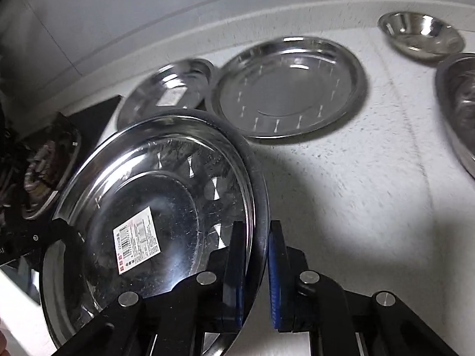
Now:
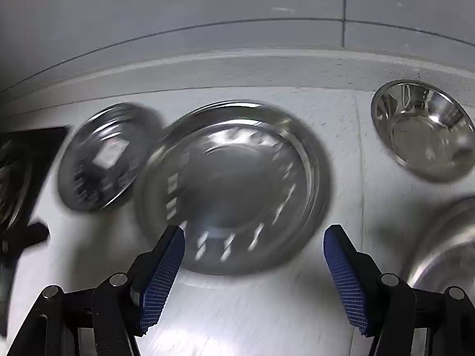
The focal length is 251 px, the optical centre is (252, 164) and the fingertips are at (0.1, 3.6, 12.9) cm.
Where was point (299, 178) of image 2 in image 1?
[341, 74]
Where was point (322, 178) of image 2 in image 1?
[359, 69]
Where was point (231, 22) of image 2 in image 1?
out of view
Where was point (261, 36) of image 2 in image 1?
out of view
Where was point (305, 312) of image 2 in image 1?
[378, 155]
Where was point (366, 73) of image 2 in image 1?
[370, 12]
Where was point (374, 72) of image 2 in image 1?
[375, 11]
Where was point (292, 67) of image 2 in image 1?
[314, 16]
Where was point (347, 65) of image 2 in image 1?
[355, 8]
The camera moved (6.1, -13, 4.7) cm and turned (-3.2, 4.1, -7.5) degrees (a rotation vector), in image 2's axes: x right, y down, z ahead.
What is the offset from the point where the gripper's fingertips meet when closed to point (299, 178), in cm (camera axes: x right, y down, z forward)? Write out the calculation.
Match in image 1: (341, 74)
Lens distortion: too large to triangulate
Depth by eye ~ 24.0 cm
Right of the camera = (x - centre x) * depth / focal length = (299 - 252) * 24.0 / 251 = 4.5 cm
Down from the camera = (y - centre y) * depth / focal length = (178 - 164) * 24.0 / 251 = 1.3 cm
Offset = (right, down, depth) - fingertips = (4.5, 1.3, 24.0) - (0.1, 3.6, 12.9) = (4.4, -2.3, 11.1) cm
Between the fingers? no
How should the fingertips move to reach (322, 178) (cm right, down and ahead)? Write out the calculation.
Match in image 1: (359, 69)
Lens distortion: too large to triangulate
Depth by eye ~ 23.2 cm
Right of the camera ~ 6.7 cm
Down from the camera ~ 1.3 cm
Offset = (right, down, depth) - fingertips = (6.7, 1.3, 23.2) - (0.1, 3.6, 12.9) = (6.6, -2.3, 10.3) cm
Between the fingers? no
